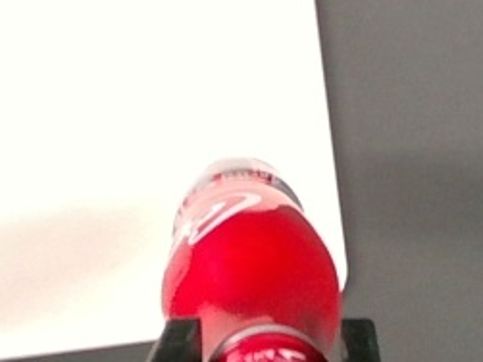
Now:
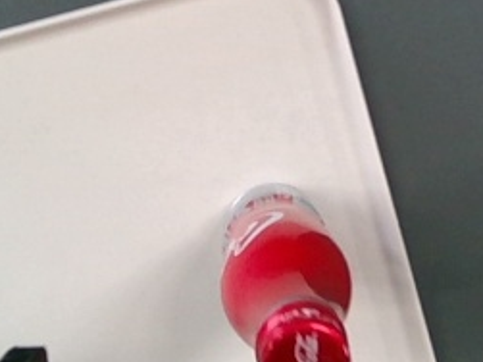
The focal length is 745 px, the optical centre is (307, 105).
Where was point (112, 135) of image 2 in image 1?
[96, 43]
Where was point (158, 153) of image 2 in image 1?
[133, 64]
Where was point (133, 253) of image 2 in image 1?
[102, 145]
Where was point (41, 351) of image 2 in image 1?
on the gripper
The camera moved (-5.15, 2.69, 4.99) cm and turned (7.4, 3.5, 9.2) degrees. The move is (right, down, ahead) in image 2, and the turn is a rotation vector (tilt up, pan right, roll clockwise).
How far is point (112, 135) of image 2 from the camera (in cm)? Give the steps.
Match in image 1: (96, 43)
Lens distortion: small
Without the rotation = (96, 43) rotated by (-7.4, -3.5, -9.2) degrees = (46, 178)
Parallax in x = 46 - 112 = -66 px
Pixels from centre = 46 - 307 = -261 px
Depth = (focal length * move right - pixels from centre * move ahead) / parallax = (745 * (-5.15) - (-261) * 4.99) / (-66) = (-3836.75 - (-1302.39)) / (-66) = -2534.36 / (-66) = 38.4 cm
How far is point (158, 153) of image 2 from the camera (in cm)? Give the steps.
Match in image 1: (133, 64)
Lens distortion: small
Without the rotation = (133, 64) rotated by (-7.4, -3.5, -9.2) degrees = (87, 193)
Parallax in x = 87 - 158 = -71 px
Pixels from centre = 87 - 307 = -220 px
Depth = (focal length * move right - pixels from centre * move ahead) / parallax = (745 * (-5.15) - (-220) * 4.99) / (-71) = (-3836.75 - (-1097.8)) / (-71) = -2738.95 / (-71) = 38.6 cm
